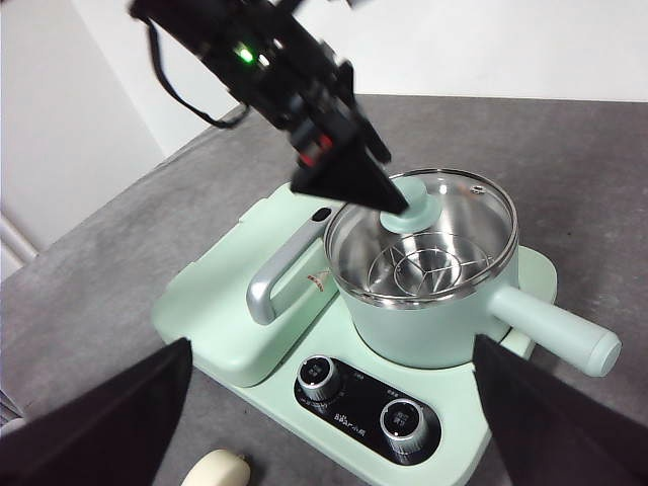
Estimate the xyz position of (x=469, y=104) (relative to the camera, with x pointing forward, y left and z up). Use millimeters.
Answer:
(783, -234, 234)

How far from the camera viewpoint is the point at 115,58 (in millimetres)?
1429

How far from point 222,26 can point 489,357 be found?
0.240 metres

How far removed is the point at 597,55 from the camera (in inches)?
25.48

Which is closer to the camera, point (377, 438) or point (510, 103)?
point (377, 438)

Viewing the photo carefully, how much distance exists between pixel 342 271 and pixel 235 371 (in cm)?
13.3

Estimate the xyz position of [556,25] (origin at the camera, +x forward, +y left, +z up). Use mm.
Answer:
(655, -320, 309)

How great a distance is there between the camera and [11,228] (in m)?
1.340

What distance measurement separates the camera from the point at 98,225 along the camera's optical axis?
84.6cm

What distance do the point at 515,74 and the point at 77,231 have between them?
2.676 ft

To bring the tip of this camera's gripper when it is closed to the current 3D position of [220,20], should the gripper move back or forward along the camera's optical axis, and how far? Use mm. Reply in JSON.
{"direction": "forward", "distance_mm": 140}

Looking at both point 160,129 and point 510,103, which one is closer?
point 510,103

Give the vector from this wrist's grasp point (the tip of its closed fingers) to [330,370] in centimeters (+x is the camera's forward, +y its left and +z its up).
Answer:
(26.2, 0.2, -7.9)

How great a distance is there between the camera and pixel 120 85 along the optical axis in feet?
4.911

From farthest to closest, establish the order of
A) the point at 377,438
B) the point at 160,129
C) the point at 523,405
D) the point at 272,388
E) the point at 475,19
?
the point at 160,129 → the point at 475,19 → the point at 272,388 → the point at 377,438 → the point at 523,405

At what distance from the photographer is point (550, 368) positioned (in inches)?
16.06

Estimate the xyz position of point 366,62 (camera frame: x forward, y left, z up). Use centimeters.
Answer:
(89.2, -6.6, 35.0)

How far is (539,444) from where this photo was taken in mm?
90

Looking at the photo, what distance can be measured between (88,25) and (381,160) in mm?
1420

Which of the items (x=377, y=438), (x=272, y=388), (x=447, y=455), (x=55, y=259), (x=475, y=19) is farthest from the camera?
(x=55, y=259)

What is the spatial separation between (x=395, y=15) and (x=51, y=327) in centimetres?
74.0

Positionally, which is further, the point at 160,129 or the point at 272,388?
the point at 160,129

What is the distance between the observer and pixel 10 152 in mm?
1296

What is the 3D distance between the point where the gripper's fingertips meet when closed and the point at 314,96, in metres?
0.204

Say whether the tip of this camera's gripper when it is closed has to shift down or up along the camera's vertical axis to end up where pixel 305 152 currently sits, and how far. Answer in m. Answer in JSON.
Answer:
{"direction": "up", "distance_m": 0.088}

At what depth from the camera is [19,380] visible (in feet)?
1.964

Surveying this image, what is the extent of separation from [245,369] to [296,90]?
245 millimetres
